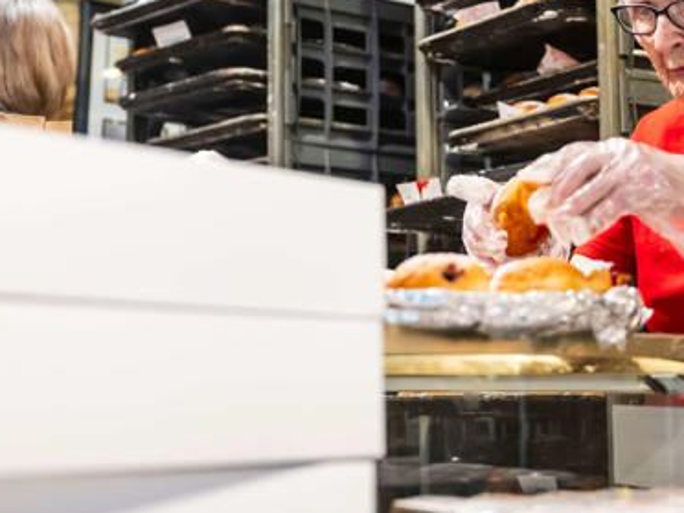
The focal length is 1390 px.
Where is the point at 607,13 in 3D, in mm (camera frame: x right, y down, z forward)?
(590, -541, 3045)

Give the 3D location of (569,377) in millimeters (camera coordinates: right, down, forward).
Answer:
(235, 126, 1424)

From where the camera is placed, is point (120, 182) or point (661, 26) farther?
point (661, 26)

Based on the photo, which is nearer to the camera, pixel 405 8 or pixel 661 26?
pixel 661 26

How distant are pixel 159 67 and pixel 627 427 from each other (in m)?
3.03

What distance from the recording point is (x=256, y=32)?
157 inches

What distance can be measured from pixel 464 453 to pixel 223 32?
2.62m

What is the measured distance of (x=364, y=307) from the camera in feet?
3.11

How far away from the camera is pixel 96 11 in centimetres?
518

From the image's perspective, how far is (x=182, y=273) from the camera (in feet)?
2.80

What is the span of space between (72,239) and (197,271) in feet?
0.28

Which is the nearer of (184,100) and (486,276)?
(486,276)

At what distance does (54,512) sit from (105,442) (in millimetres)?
49

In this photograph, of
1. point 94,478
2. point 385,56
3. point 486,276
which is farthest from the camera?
point 385,56

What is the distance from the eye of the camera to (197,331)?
2.82 ft

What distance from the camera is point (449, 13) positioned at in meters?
3.54

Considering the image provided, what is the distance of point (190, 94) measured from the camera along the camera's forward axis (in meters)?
4.13

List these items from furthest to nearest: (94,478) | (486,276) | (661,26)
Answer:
(661,26) > (486,276) > (94,478)

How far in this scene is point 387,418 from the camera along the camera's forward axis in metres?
1.52

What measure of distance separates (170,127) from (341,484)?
13.2 ft

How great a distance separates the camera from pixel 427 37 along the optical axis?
358 cm

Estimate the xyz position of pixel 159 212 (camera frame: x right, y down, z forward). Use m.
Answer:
(-0.11, -0.03, 0.85)

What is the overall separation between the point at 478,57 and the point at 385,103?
566 millimetres
